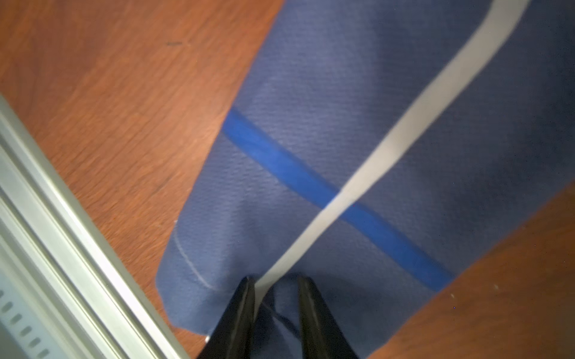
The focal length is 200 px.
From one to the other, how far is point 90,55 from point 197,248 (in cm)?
10.7

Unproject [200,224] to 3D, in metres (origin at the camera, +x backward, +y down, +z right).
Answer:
(-0.098, 0.021, -0.039)

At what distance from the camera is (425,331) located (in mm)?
103

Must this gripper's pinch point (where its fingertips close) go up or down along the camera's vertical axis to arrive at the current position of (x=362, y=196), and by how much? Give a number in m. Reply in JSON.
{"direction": "up", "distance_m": 0.043}

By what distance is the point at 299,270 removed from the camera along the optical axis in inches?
3.78

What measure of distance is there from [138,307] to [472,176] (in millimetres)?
192

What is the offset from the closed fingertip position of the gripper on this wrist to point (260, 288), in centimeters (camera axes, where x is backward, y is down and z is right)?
(-0.3, 0.0, -1.0)

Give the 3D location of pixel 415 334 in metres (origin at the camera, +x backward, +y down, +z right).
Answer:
(-0.104, 0.076, 0.070)

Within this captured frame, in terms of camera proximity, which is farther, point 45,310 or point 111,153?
point 45,310

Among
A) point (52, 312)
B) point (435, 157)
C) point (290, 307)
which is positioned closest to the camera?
point (435, 157)

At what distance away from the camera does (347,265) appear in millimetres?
93

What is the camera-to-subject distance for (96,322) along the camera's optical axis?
0.140m

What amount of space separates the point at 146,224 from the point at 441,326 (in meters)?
0.167

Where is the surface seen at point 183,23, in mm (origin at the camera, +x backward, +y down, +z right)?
(-92, -66, -44)

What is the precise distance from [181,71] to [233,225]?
7.3 cm

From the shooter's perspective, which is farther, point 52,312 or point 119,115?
point 52,312

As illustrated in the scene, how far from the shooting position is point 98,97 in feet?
0.351

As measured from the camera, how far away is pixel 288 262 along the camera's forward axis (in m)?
0.096

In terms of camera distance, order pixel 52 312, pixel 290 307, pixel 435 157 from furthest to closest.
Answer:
pixel 52 312, pixel 290 307, pixel 435 157

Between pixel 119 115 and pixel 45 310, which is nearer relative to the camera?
pixel 119 115

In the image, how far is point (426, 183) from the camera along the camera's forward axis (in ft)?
0.267

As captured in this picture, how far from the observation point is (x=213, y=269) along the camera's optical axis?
99 millimetres

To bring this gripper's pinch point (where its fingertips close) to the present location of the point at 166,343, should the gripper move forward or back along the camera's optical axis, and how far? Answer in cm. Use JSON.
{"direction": "forward", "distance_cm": 3.7}

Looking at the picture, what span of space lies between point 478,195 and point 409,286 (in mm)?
46

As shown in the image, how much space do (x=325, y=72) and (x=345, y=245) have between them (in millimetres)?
68

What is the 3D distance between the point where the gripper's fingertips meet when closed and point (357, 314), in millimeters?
39

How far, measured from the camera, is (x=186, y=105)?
99 mm
